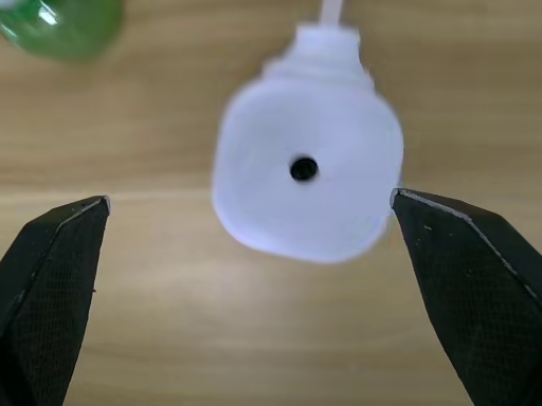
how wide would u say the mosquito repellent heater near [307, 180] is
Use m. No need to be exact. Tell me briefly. In reality, the mosquito repellent heater near [307, 180] is 0.05 m wide.
